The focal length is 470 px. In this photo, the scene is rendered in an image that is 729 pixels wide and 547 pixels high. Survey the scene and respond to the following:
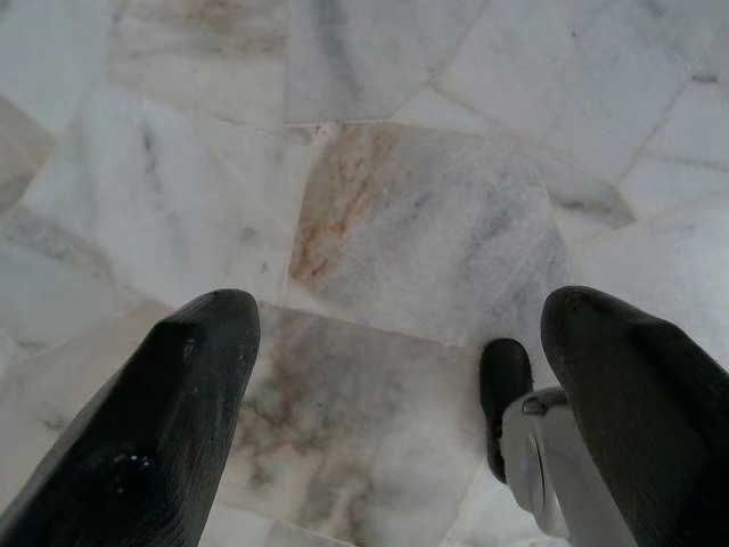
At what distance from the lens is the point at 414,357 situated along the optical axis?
0.685 metres

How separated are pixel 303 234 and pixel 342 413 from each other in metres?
0.283

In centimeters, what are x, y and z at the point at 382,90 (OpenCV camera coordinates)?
(2.5, -29.3, 73.7)

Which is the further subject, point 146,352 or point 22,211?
point 22,211

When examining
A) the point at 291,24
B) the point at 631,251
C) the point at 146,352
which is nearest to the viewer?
the point at 146,352

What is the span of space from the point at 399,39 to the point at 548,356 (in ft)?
2.468

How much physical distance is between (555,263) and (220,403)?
0.658 metres

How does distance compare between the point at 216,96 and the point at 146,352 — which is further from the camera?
the point at 216,96

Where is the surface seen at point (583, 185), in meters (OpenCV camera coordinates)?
(0.317, -0.128, 0.669)

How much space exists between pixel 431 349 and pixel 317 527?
31.6 cm

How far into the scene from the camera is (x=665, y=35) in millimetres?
676

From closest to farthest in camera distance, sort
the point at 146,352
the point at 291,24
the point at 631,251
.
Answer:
the point at 146,352, the point at 631,251, the point at 291,24

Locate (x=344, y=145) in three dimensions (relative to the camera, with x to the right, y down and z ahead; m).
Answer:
(-0.035, -0.205, 0.738)

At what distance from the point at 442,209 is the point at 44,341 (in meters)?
0.733

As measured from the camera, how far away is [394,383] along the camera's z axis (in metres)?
0.686

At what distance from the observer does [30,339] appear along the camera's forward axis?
0.827m

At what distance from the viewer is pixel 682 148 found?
0.655 metres

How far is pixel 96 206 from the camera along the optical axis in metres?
0.814

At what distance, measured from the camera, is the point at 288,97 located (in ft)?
2.507

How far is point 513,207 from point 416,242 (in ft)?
0.496

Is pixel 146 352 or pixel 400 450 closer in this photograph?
pixel 146 352

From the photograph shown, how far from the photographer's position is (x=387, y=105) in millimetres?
733

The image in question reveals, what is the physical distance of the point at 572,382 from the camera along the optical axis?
0.300 ft
